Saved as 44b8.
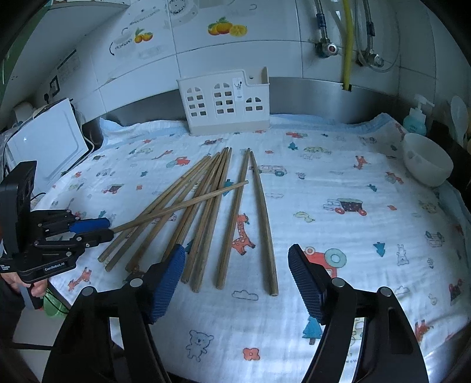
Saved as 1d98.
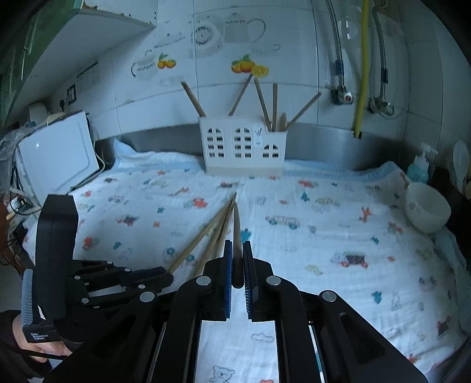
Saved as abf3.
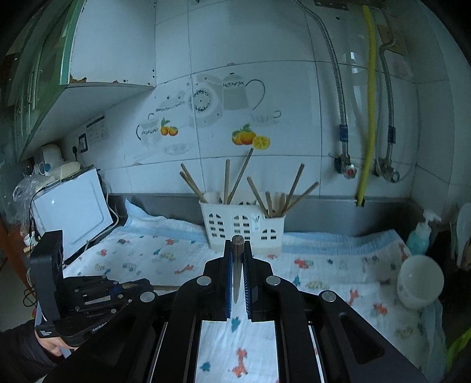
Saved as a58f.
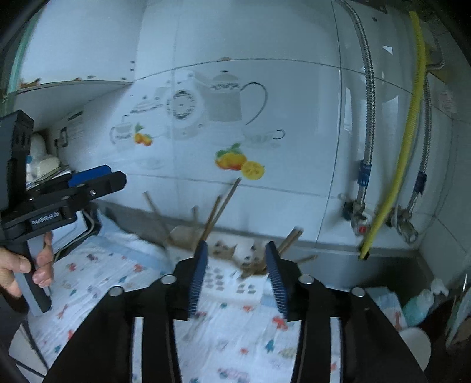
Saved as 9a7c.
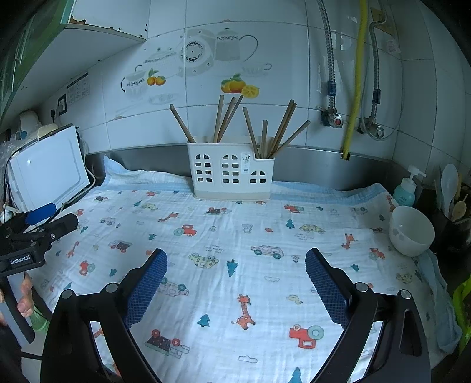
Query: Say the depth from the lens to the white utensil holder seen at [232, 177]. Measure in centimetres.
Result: about 40.2 cm
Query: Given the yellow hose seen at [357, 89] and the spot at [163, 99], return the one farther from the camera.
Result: the spot at [163, 99]
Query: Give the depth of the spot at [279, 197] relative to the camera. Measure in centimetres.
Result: about 44.8 cm
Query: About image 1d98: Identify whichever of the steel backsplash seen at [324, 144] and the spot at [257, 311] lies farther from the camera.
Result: the steel backsplash seen at [324, 144]
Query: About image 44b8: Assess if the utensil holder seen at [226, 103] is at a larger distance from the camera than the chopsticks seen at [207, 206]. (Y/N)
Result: Y
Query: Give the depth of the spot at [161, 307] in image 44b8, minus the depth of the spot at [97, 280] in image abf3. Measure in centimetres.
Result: -11.0 cm
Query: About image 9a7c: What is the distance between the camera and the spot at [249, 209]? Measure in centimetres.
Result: about 40.5 cm
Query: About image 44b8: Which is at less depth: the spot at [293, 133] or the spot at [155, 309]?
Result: the spot at [155, 309]
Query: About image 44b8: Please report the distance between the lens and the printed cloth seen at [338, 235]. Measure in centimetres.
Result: about 16.6 cm
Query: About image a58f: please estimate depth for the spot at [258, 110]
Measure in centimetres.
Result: about 29.2 cm
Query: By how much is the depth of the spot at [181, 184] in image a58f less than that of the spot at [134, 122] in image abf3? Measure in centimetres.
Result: 10.3 cm
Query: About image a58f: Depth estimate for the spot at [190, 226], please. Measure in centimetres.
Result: about 43.3 cm
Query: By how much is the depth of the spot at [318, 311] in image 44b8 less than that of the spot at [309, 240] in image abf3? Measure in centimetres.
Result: 39.5 cm
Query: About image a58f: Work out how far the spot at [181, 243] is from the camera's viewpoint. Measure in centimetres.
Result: about 35.6 cm
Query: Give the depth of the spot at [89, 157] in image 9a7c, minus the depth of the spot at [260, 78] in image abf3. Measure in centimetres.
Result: 17.7 cm
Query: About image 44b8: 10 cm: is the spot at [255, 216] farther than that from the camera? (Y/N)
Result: Y
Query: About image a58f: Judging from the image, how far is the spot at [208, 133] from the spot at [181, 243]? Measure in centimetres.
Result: about 22.9 cm
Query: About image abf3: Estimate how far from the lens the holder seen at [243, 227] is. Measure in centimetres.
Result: about 40.7 cm
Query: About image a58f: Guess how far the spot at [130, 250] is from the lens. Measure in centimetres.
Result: about 46.6 cm
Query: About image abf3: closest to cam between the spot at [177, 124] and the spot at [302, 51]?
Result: the spot at [302, 51]
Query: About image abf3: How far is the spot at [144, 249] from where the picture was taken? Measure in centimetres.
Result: about 47.8 cm
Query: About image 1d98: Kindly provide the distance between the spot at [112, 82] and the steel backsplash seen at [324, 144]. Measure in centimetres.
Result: about 72.9 cm
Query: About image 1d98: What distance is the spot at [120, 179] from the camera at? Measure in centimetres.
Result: about 46.4 cm
